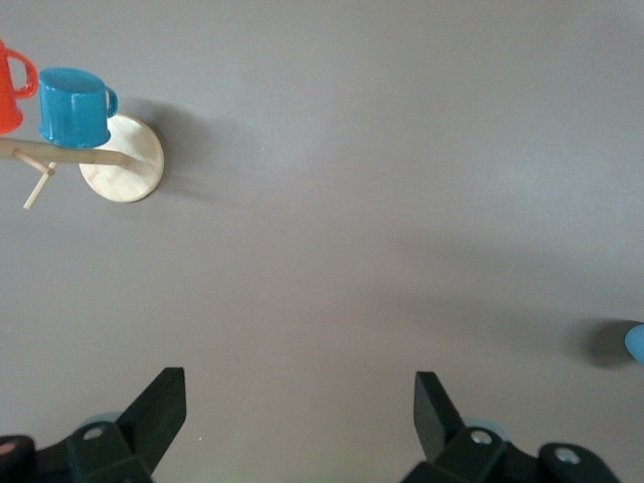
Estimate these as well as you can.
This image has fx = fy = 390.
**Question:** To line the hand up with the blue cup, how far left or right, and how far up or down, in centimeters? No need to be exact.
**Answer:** left by 27 / up by 20

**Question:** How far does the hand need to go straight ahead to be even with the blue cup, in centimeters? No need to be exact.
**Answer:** 29

